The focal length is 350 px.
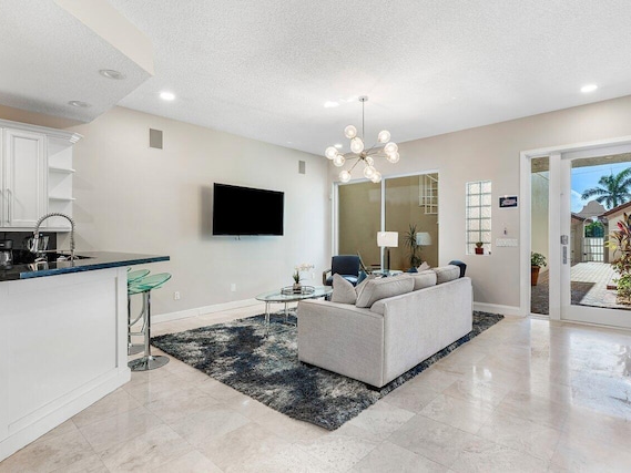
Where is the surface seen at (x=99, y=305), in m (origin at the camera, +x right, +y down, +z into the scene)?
(-1.61, 0.51, 2.67)

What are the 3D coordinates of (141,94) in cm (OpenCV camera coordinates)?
(-208, -170, 425)

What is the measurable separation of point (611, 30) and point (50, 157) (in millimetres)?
5462

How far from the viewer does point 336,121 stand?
519 centimetres

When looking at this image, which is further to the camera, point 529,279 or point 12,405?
point 529,279

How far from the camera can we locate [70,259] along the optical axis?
2846 mm

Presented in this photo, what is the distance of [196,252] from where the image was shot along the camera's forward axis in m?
5.37

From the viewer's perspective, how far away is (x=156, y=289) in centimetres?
484

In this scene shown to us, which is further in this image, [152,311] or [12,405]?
[152,311]

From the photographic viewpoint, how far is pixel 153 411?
8.08 feet

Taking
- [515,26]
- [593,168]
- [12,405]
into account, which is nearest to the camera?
[12,405]

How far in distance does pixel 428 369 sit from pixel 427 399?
0.60 m

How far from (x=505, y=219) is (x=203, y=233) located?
15.1 feet

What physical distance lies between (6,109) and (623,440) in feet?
19.3

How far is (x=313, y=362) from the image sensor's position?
3.14 m

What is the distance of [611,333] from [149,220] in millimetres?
6086

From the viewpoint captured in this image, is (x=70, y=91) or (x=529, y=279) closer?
(x=70, y=91)

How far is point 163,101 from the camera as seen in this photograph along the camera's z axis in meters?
4.46

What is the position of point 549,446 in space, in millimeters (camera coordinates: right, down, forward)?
(1336, 1202, 1931)

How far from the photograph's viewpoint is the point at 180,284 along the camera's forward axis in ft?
16.9

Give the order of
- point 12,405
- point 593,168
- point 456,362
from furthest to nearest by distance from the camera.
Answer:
point 593,168
point 456,362
point 12,405

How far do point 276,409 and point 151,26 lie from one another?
3.14 m

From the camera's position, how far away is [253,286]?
242 inches
